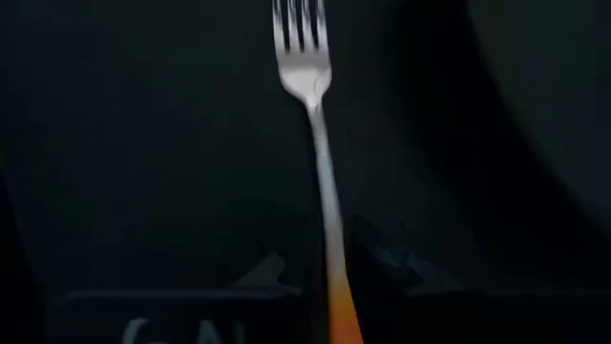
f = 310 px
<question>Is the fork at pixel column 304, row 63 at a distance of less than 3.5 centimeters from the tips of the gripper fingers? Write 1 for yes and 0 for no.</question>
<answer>0</answer>
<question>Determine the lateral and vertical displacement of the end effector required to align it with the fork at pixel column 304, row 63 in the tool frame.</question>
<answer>1.2 centimeters to the left / 5.5 centimeters up</answer>
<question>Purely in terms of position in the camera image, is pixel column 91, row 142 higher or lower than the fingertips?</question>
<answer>higher</answer>
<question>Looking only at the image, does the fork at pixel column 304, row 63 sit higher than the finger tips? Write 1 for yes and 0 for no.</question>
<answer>1</answer>
